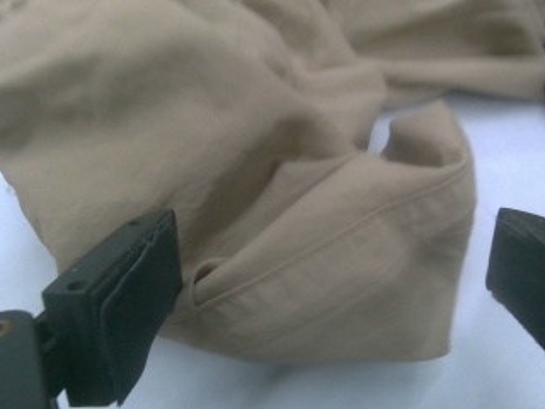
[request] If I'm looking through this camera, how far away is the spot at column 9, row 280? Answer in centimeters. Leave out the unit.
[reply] 15.3
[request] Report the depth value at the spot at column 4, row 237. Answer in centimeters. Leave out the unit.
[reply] 16.3
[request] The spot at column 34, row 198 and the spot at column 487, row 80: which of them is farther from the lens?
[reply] spot at column 487, row 80
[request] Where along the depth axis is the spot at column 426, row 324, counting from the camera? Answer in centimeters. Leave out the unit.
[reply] 11.5
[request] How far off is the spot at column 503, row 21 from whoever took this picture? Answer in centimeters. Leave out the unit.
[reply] 20.8
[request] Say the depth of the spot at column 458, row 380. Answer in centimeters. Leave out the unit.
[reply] 13.3
